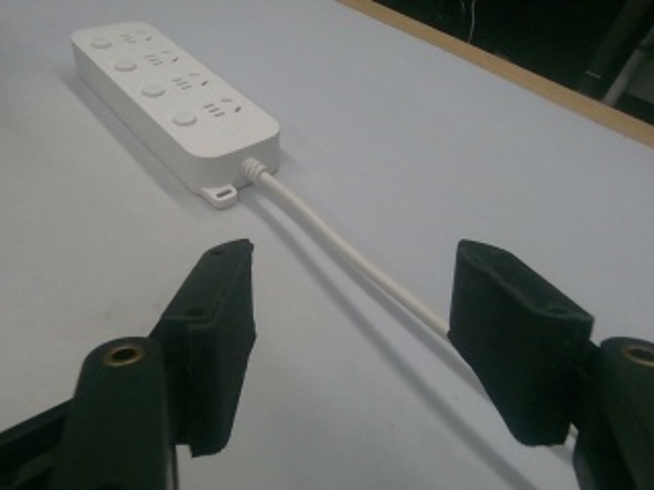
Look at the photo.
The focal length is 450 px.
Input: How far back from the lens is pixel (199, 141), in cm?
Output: Roughly 26.9 centimeters from the viewpoint.
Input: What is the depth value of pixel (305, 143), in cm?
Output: It's about 33.8 centimeters away.
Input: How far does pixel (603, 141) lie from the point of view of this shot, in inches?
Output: Approximately 16.0 inches.
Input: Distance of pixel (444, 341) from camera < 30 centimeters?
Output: yes
